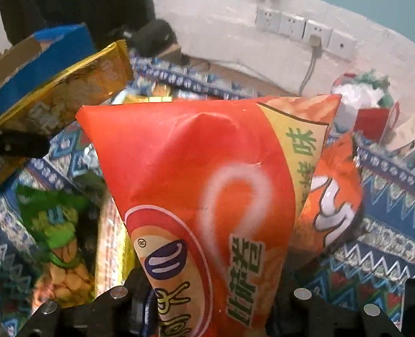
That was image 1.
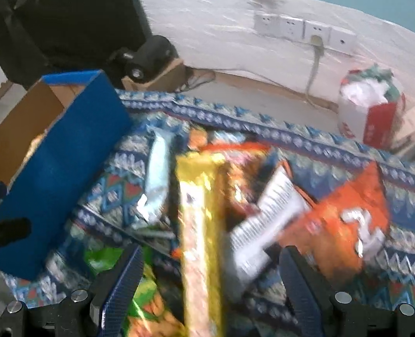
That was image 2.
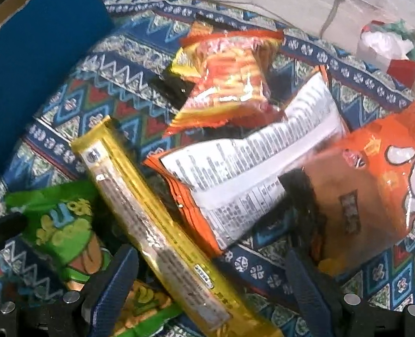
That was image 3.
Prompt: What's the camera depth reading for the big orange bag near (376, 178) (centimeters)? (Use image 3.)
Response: Somewhere near 11.6 cm.

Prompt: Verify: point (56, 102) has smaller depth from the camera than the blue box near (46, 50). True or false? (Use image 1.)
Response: true

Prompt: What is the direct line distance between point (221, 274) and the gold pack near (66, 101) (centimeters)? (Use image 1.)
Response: Approximately 16.4 cm.

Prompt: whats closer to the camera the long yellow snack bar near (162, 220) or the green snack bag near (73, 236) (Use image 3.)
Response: The green snack bag.

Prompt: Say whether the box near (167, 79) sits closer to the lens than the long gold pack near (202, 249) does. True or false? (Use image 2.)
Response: false

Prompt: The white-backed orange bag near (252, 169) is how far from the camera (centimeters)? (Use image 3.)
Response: Depth: 13.8 cm.

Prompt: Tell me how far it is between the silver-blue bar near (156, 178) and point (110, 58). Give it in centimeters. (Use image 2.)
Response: I get 81.7 cm.

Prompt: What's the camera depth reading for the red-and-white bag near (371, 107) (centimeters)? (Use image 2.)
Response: Depth: 49.0 cm.

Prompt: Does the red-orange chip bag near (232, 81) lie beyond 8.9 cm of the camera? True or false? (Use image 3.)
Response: true

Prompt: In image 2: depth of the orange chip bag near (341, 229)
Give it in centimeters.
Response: Its depth is about 18.9 cm.

